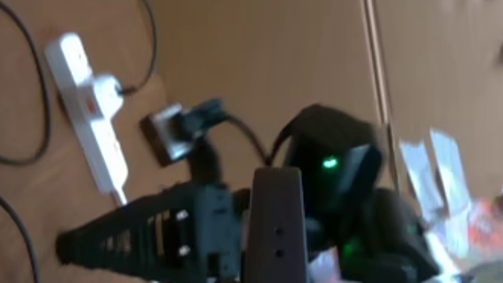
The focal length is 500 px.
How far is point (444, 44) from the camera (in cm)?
96.8
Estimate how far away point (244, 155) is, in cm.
107.0
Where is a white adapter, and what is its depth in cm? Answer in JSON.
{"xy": [90, 96], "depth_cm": 59.1}
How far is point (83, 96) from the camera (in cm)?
59.3
